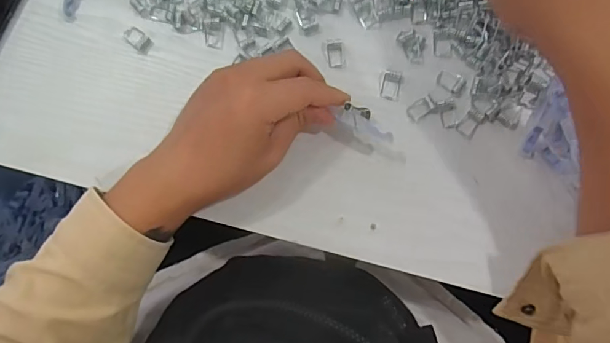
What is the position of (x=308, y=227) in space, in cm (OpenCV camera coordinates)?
(0.3, 4.5, 38.7)

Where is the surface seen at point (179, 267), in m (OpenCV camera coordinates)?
(-0.129, 0.098, 0.492)

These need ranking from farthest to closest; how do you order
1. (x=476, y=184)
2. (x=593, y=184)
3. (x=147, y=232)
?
(x=476, y=184) → (x=147, y=232) → (x=593, y=184)

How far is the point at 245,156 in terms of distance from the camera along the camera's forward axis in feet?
1.092

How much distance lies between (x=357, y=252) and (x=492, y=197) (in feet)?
0.379

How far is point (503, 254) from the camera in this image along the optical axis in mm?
375

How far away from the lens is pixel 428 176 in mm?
387

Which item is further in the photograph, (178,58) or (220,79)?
(178,58)

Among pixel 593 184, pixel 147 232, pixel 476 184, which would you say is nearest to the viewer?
pixel 593 184

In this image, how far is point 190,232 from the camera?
0.496 m

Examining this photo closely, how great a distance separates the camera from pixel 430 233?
383 millimetres

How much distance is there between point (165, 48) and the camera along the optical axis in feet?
1.332

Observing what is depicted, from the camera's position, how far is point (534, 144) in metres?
0.382

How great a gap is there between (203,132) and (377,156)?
14.2 centimetres

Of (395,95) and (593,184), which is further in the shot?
(395,95)

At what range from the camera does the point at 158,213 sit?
34.0 cm

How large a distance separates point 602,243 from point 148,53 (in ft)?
1.198

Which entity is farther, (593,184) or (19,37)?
(19,37)

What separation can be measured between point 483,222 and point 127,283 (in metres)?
0.276

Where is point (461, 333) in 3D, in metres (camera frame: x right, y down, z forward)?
(0.146, 0.151, 0.450)

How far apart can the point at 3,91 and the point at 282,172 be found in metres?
0.246

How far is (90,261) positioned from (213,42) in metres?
0.199

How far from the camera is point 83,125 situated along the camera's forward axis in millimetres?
407
